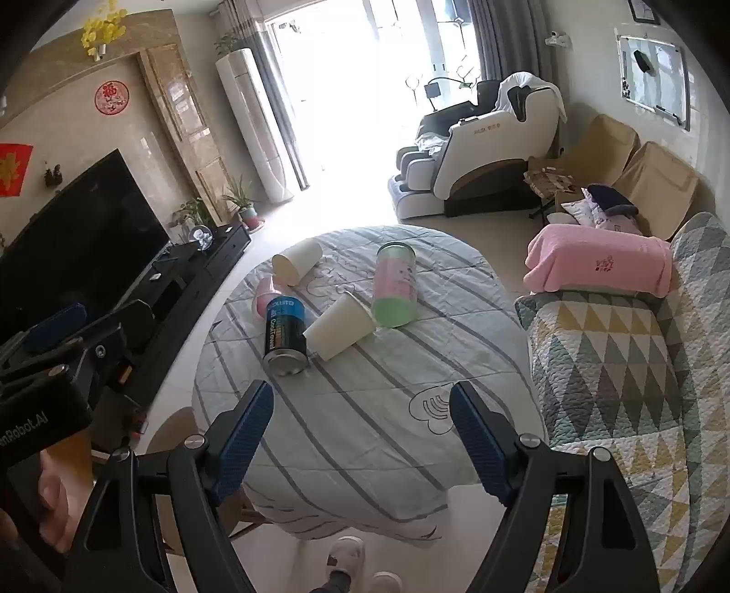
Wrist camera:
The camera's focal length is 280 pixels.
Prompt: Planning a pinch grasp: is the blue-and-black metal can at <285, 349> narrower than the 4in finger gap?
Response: yes

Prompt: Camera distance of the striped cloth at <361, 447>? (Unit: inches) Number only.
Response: 12.2

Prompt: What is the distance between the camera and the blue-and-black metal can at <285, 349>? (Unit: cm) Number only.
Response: 36.6

